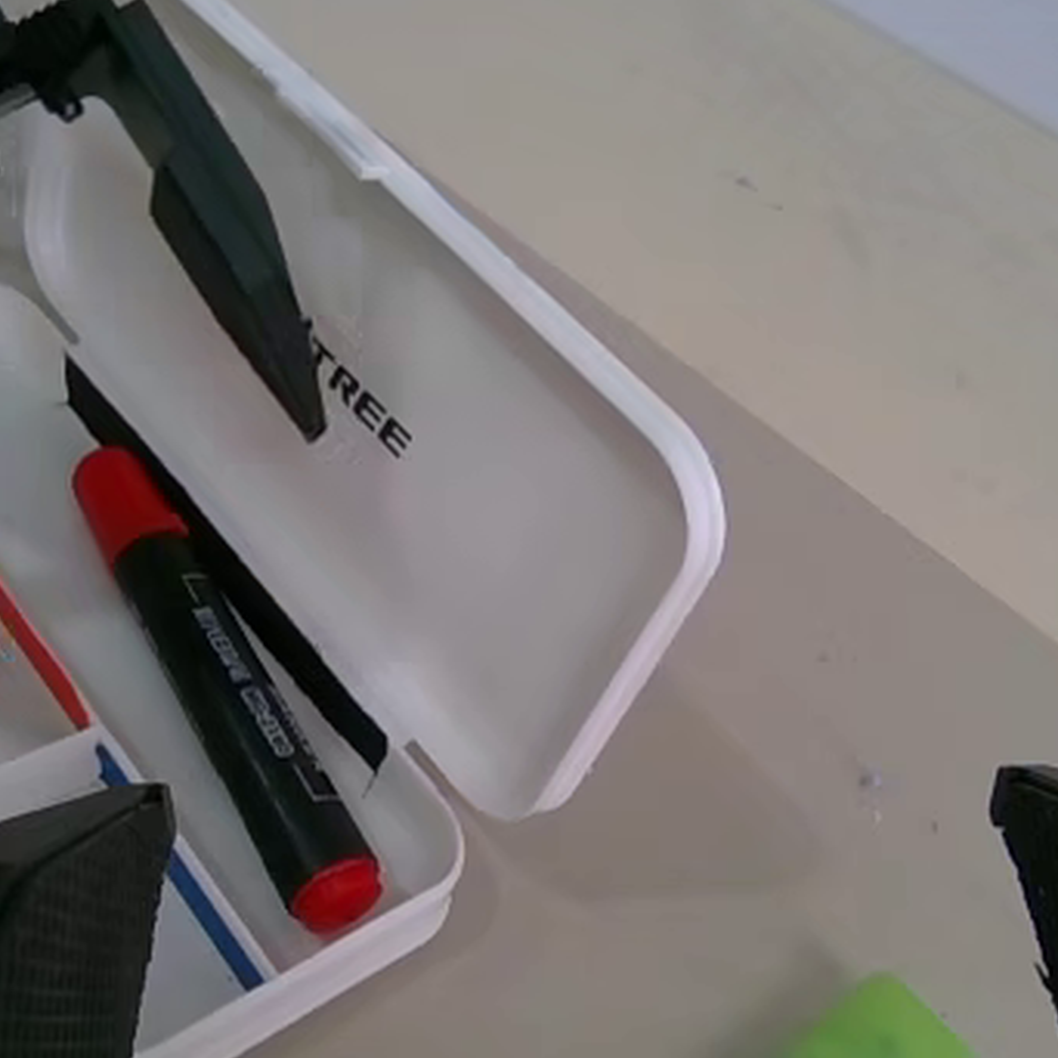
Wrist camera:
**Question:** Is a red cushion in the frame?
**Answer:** no

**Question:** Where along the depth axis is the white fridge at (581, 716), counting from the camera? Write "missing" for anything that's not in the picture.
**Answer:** missing

